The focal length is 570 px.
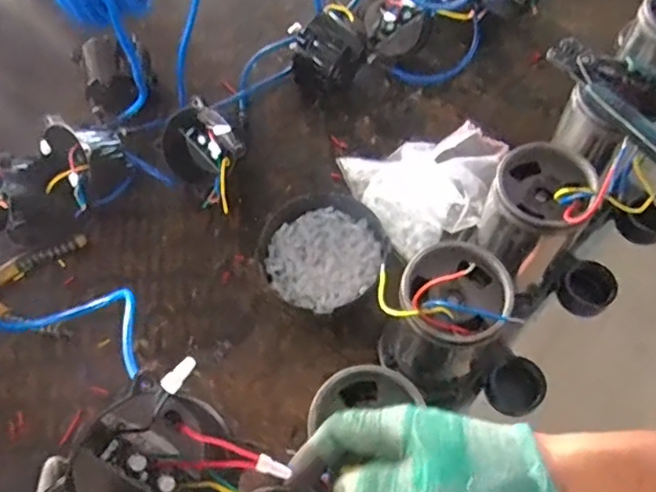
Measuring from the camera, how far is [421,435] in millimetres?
324

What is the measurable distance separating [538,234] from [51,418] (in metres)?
0.53

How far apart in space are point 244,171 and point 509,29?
0.42 metres

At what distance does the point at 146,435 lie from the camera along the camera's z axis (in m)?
0.38

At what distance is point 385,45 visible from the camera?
806 millimetres

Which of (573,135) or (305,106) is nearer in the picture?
(573,135)

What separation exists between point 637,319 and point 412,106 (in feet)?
3.15

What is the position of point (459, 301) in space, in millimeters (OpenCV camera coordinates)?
(110, 46, 480)

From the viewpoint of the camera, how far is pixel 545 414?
144.8 centimetres

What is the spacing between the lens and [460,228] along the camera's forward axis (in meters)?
0.62

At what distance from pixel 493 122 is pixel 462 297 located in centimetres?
36.7

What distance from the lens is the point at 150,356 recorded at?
2.093ft

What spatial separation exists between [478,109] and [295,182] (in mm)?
266

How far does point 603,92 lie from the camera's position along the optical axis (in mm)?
525

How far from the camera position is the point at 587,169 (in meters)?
0.51

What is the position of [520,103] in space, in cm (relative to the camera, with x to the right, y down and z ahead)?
(25.4, -18.9, 76.0)

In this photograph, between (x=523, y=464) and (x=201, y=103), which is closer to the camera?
(x=523, y=464)

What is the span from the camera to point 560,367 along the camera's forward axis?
4.748 feet

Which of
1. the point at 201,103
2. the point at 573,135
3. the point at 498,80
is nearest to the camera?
the point at 573,135

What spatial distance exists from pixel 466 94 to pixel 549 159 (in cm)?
27.6

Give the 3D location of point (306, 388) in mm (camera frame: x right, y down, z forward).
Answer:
(-23, 153, 615)

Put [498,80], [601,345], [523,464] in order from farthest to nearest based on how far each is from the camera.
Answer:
[601,345], [498,80], [523,464]
